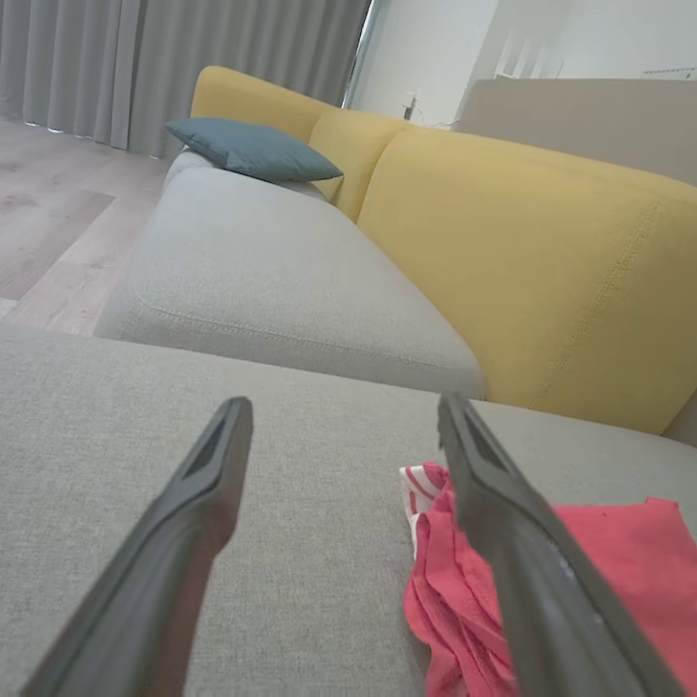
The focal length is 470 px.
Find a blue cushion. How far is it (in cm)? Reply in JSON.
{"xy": [249, 148], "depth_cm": 154.2}
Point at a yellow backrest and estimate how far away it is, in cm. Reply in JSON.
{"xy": [585, 264], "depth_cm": 65.5}
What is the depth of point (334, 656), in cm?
21.3
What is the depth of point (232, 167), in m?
1.49
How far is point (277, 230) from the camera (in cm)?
93.2
